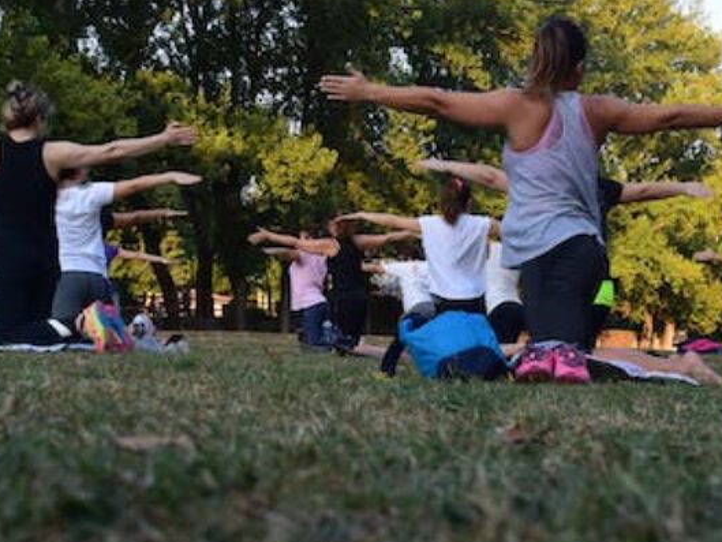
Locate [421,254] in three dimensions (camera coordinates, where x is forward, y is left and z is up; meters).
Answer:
(26.66, -1.17, 0.32)

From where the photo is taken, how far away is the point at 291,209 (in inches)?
1451

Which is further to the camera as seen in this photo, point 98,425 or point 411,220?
point 411,220

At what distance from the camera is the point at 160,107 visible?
33.7 metres

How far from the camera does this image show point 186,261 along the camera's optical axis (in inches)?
1970

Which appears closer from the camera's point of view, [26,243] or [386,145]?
[26,243]

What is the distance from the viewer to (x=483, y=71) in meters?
40.2

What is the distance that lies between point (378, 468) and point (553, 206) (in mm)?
5246

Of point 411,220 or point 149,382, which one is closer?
point 149,382

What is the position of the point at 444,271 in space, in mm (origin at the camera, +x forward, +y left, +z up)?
(13078, -793, 0)

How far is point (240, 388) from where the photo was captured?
20.2ft

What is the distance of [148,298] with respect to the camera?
201 feet

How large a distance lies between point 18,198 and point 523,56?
32943mm

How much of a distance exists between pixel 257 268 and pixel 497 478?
37.5m

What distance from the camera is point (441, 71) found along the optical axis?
4243 cm

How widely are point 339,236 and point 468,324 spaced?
32.9 ft

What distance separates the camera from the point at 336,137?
39578mm

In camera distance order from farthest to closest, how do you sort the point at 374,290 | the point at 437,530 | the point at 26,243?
the point at 374,290, the point at 26,243, the point at 437,530

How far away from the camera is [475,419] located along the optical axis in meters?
4.67

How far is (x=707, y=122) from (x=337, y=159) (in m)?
30.2

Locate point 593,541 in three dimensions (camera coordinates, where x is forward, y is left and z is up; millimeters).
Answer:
(2311, -393, -459)

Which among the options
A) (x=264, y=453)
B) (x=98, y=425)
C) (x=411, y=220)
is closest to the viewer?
(x=264, y=453)

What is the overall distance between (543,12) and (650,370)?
3327 centimetres
